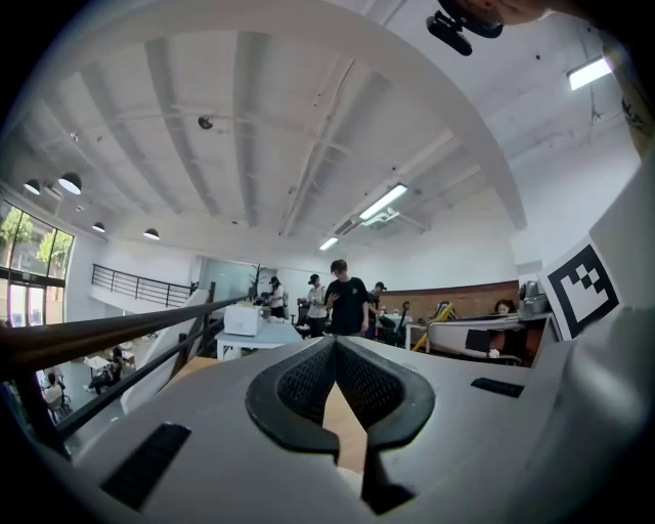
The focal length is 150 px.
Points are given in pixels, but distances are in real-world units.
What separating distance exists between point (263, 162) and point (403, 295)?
4.287m

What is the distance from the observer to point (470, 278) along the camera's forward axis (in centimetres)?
222.3

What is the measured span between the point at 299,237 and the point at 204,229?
353.1 cm

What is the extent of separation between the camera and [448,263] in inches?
104.30

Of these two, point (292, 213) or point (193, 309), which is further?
point (292, 213)

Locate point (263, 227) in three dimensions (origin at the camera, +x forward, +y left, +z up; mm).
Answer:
(5338, 2470, 1258)

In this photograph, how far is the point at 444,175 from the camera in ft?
6.901

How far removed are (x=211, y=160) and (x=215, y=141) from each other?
0.562 meters

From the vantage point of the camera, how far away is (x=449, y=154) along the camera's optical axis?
1717mm

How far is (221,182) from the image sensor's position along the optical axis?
10.138ft

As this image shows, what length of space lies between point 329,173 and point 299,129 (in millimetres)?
974

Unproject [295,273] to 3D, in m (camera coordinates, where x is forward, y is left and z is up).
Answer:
(5.664, 1.330, -0.442)

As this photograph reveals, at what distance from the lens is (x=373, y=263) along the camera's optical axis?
4732mm

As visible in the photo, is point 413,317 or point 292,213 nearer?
point 413,317

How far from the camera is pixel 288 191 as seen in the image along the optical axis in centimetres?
330.3

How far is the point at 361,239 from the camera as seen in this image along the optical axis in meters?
4.964

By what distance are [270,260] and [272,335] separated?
4383 mm

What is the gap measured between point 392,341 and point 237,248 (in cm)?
547.2

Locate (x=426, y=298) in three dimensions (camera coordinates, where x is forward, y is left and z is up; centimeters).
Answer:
(302.8, -207.9, -79.6)

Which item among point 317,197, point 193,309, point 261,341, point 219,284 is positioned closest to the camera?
point 193,309

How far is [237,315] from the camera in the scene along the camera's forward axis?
1209 mm

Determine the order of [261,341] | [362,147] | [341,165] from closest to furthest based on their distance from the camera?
[261,341] → [362,147] → [341,165]
